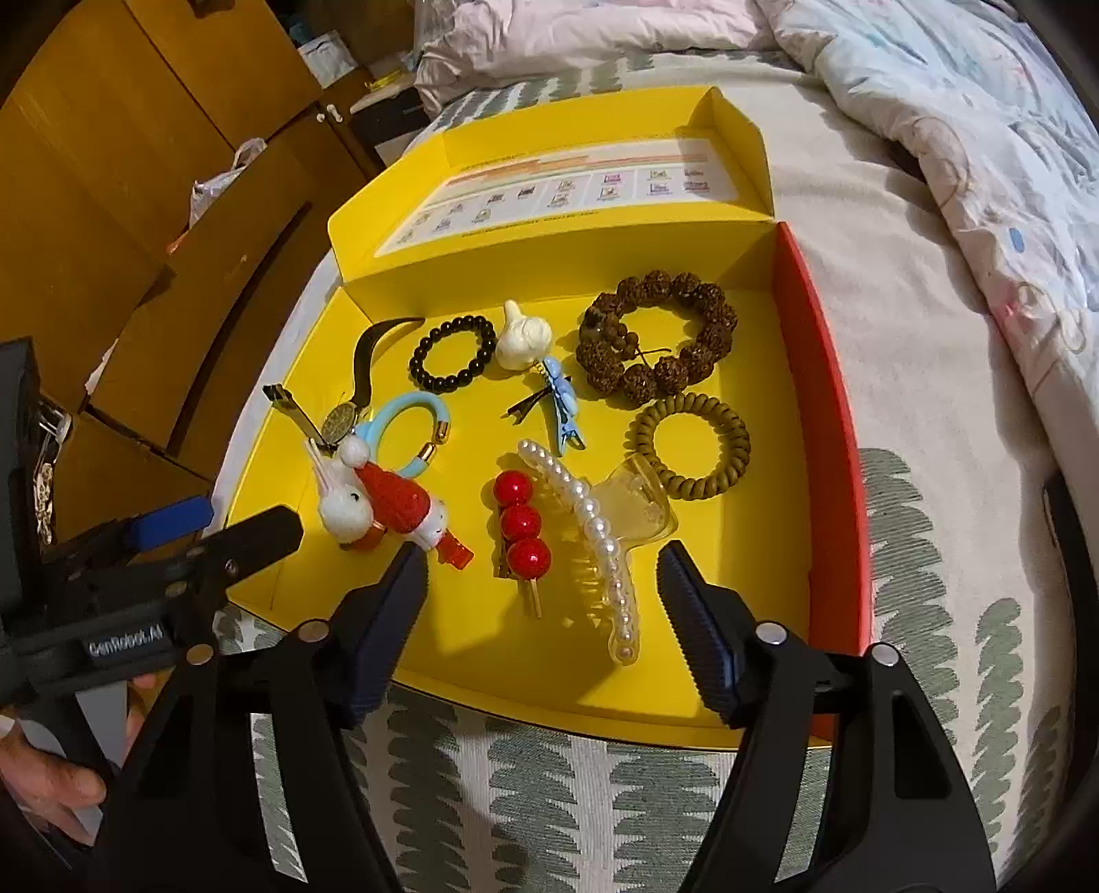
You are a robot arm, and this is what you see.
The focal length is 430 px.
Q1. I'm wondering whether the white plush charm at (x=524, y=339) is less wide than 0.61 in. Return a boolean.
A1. false

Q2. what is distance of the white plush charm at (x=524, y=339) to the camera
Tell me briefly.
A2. In camera coordinates, the white plush charm at (x=524, y=339) has a depth of 9 in.

